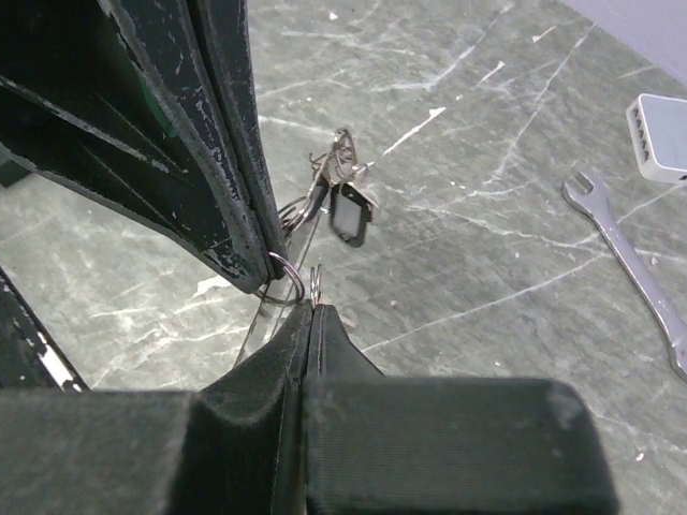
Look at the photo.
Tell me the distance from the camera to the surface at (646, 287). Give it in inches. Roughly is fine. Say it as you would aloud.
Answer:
Seventeen inches.
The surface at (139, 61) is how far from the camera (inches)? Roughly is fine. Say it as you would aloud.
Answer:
Three inches.
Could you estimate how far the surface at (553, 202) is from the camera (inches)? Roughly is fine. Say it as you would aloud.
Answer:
Eighteen inches.
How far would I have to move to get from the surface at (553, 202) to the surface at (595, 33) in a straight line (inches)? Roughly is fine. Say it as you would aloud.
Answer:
Eleven inches.
